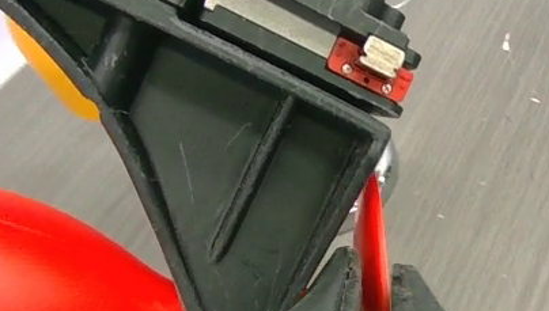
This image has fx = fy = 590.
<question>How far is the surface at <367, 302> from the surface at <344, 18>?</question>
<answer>The distance is about 59 mm.</answer>
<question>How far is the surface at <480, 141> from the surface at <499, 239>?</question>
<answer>The distance is about 108 mm.</answer>
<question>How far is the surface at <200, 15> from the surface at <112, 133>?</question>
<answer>The distance is about 33 mm.</answer>
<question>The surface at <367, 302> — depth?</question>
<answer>About 106 mm from the camera.</answer>
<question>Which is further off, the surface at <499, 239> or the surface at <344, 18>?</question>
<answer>The surface at <499, 239> sits farther back.</answer>
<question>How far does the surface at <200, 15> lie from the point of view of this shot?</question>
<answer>About 133 mm.</answer>
